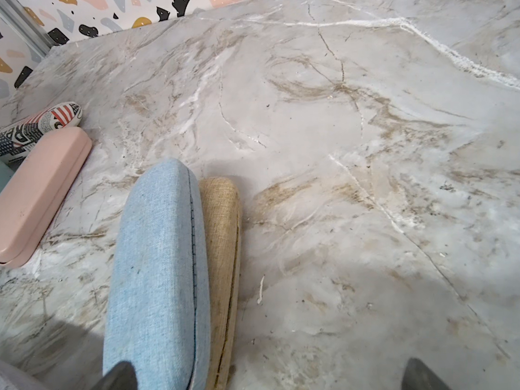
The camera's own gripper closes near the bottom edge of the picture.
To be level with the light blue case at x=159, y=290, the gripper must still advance 64 mm.
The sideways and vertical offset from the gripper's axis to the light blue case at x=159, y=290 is 59 mm left and 25 mm down.
